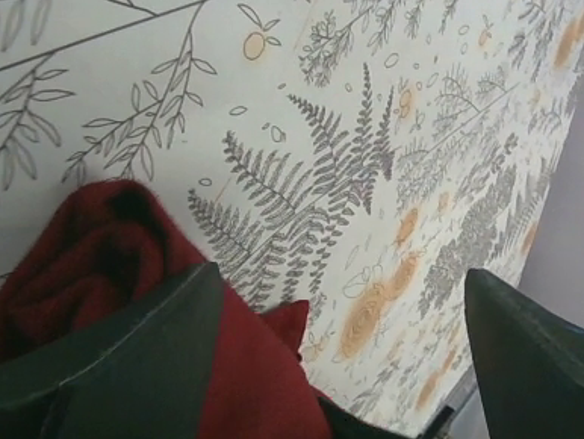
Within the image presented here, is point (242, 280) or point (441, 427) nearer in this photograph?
point (242, 280)

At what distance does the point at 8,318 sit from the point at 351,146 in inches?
5.51

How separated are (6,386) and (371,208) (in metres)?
0.209

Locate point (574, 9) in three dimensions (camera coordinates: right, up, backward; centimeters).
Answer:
(20.9, 15.5, -41.7)

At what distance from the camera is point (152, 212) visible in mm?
152

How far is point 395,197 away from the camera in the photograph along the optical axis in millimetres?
290

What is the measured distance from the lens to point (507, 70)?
349 millimetres

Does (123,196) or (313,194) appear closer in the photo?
(123,196)

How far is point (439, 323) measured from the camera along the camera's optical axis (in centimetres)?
44.9

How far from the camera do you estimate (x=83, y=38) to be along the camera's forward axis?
0.421 ft

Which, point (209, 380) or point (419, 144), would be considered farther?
point (419, 144)

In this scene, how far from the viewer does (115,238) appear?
0.481 ft

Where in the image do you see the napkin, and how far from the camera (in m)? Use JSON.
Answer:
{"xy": [102, 265], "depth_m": 0.147}

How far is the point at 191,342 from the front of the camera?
0.422 feet

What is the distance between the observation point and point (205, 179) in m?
0.175

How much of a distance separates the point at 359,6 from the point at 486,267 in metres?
0.353

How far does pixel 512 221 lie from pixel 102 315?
448mm

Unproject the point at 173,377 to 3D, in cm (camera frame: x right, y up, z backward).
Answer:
(-2.2, -3.0, -11.5)
